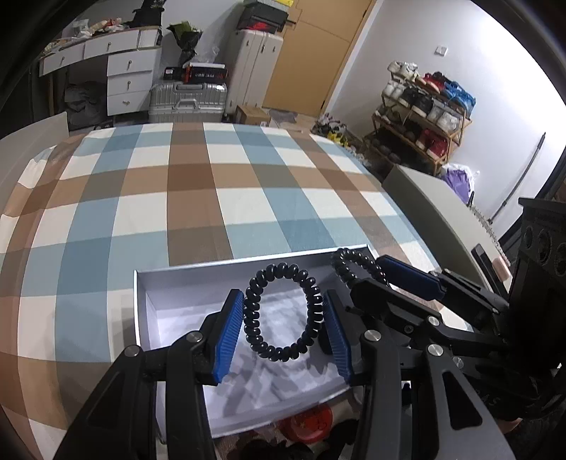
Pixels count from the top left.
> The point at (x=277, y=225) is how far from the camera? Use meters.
0.255 meters.
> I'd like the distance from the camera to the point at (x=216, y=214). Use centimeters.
23.6 centimeters.
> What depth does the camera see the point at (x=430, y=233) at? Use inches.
14.8 inches.
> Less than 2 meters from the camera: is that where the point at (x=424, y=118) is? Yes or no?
Yes.
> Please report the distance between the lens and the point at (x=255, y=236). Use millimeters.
234 millimeters.
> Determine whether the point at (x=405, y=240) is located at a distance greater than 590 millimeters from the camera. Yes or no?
No.
